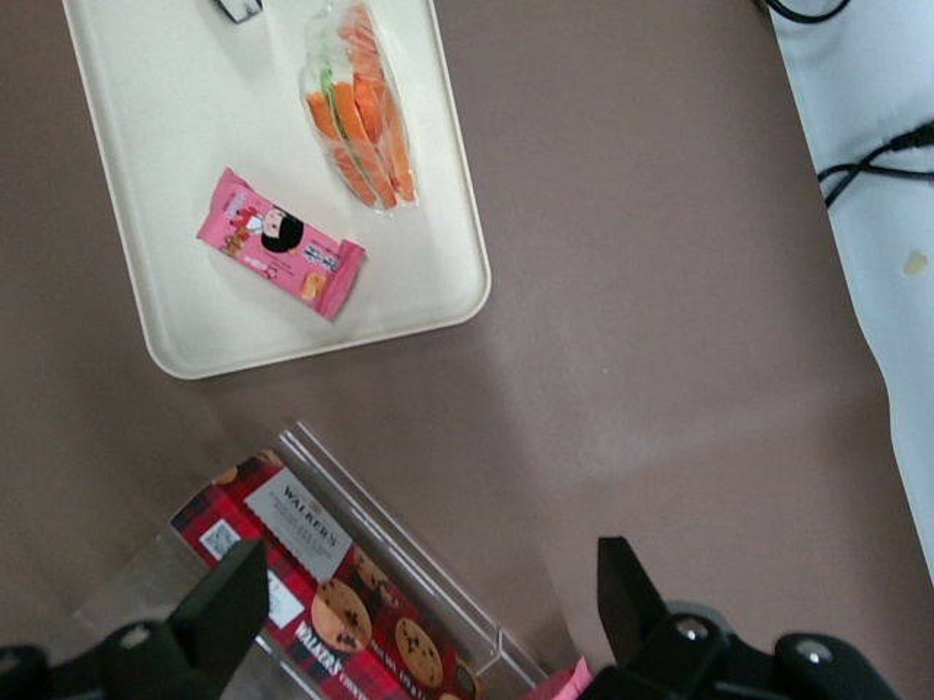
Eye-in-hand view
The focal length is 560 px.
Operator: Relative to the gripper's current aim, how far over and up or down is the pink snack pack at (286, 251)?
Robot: 12.3 centimeters to the left and 9.2 centimeters up in the gripper's frame.
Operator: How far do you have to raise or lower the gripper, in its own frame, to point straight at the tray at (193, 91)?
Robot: Moving 21.4 centimeters up aligns it.
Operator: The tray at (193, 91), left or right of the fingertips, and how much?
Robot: Around 20.4 centimeters to the left.
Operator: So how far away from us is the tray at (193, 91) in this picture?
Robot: The depth is 42.3 centimeters.
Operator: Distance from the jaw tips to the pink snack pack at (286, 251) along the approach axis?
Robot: The pink snack pack at (286, 251): 25.3 centimeters.
